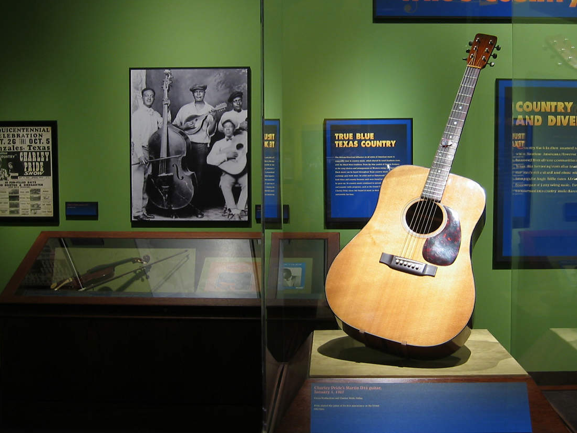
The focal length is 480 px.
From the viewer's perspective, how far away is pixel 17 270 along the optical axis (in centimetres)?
220

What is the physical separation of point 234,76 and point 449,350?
5.24ft

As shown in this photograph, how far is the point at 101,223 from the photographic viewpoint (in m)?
2.41

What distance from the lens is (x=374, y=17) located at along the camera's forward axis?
1.26 m

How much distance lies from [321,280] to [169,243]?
3.54ft

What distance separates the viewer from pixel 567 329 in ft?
4.13

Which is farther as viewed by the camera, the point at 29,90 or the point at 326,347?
the point at 29,90

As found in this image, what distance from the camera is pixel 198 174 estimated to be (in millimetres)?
2332

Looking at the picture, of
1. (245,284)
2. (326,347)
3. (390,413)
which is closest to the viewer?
(390,413)

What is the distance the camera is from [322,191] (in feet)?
4.21

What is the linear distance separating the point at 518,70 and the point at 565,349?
794 mm

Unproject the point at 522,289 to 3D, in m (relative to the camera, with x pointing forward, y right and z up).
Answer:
(1.41, 0.71, -0.22)

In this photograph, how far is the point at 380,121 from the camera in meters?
1.30

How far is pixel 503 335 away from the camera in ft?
4.60

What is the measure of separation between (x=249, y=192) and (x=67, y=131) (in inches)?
37.2

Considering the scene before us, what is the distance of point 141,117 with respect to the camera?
234 centimetres

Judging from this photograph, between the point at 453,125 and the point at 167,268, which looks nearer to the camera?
the point at 453,125

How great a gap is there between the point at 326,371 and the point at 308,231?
383mm

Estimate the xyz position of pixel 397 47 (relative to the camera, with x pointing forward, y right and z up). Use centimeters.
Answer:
(129, 30, 47)

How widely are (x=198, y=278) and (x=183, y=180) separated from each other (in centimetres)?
51

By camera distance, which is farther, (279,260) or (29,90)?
(29,90)

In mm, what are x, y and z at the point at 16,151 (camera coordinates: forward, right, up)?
(2432, -1333, 324)

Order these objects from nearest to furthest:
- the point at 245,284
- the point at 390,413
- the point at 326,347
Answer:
the point at 390,413 < the point at 326,347 < the point at 245,284
